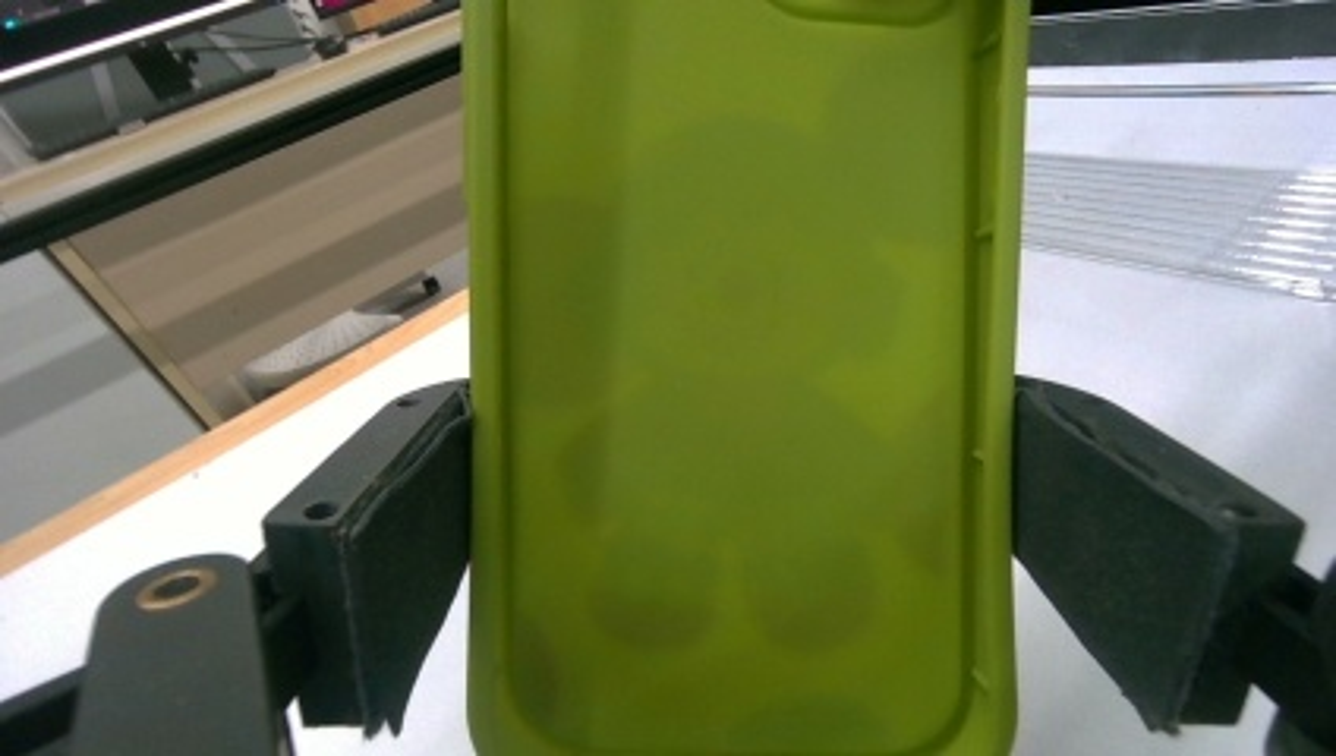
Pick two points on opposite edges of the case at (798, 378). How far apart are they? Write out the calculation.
True size ≈ 7.1 cm
Edges: (474, 378), (1013, 378)
Size in pixels = 1013 − 474 = 539 px
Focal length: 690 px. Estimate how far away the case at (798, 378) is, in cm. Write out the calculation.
Distance = focal length × true size ÷ size in pixels = 690 × 7.1 ÷ 539 = 9.1 cm
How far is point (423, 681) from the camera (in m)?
0.217
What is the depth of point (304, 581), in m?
0.061
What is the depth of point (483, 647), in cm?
9.0
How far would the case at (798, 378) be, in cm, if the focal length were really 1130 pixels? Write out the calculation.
Distance = focal length × true size ÷ size in pixels = 1130 × 7.1 ÷ 539 = 14.9 cm
